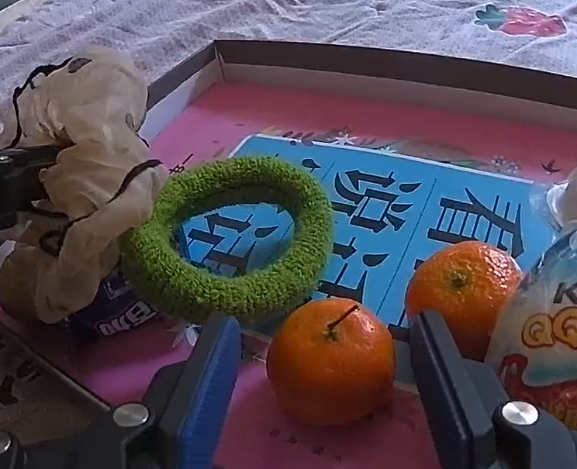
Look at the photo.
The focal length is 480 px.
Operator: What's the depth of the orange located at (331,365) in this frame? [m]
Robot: about 0.126 meters
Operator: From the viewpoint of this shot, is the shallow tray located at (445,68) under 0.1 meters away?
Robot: nope
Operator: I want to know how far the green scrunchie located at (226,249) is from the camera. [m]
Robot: about 0.202 meters
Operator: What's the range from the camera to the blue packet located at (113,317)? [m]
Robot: about 0.172 meters
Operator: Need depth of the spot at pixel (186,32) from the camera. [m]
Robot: about 0.361 meters
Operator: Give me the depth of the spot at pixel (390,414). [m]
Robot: about 0.138 meters
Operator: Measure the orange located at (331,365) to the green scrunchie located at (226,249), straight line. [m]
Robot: about 0.090 meters
